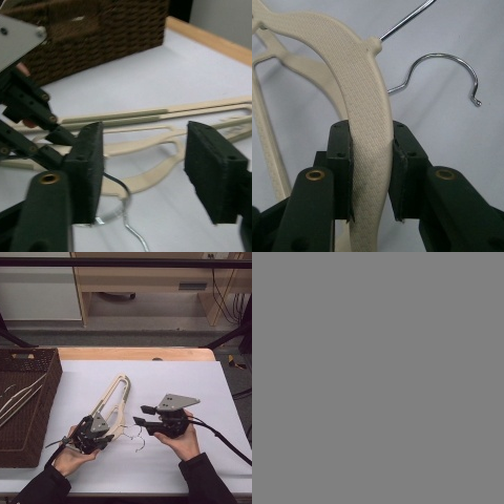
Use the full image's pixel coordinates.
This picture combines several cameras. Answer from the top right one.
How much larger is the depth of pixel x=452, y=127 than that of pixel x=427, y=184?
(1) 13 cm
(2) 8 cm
2
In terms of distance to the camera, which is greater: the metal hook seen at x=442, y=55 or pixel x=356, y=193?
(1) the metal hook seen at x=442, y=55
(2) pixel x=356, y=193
1
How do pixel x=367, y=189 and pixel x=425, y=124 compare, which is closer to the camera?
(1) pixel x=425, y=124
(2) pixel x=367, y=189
2
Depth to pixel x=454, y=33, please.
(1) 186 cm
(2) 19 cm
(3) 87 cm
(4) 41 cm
2
